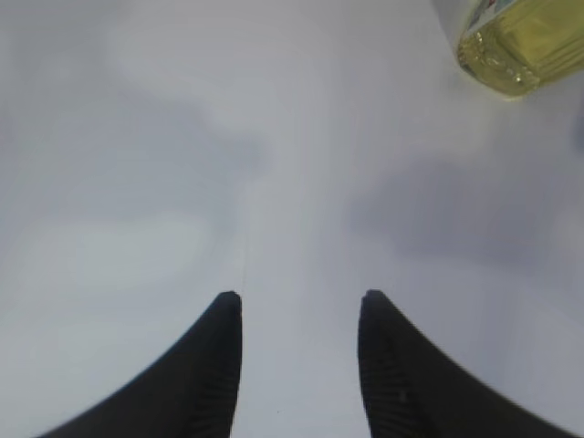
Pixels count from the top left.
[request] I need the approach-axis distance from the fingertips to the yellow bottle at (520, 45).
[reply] 170 mm
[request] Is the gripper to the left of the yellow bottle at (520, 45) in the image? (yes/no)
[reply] yes
